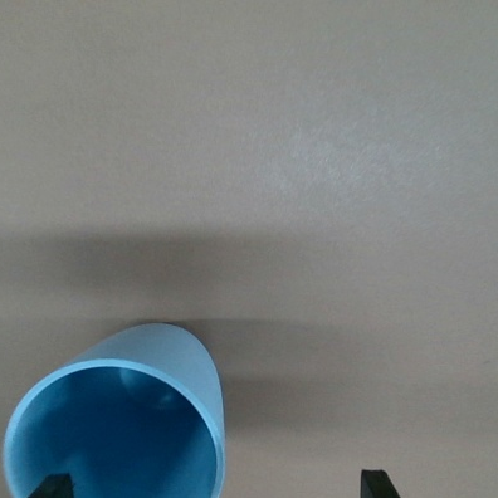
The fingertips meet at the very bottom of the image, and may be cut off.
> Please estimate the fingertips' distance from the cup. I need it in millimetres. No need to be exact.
100 millimeters in a straight line.
